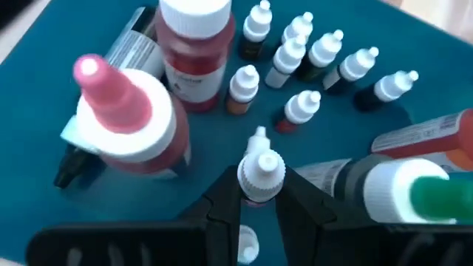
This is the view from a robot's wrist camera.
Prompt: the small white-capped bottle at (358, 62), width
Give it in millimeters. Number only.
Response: 17

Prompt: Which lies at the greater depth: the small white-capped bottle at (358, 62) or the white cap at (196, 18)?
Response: small white-capped bottle

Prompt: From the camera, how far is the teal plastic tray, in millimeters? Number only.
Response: 170

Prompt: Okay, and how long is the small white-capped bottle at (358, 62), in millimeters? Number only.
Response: 47

